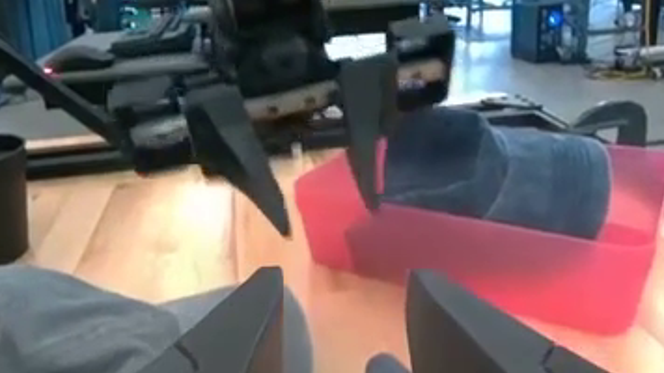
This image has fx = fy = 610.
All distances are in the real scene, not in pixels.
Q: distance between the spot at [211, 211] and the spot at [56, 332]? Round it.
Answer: 11 inches.
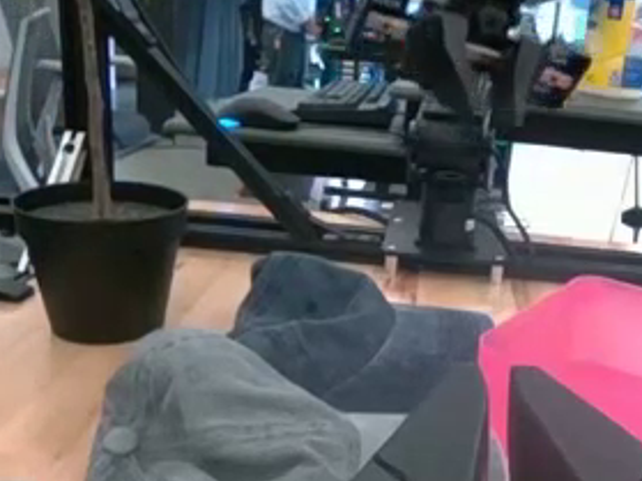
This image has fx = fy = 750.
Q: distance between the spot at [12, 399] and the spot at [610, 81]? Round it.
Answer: 39 inches.
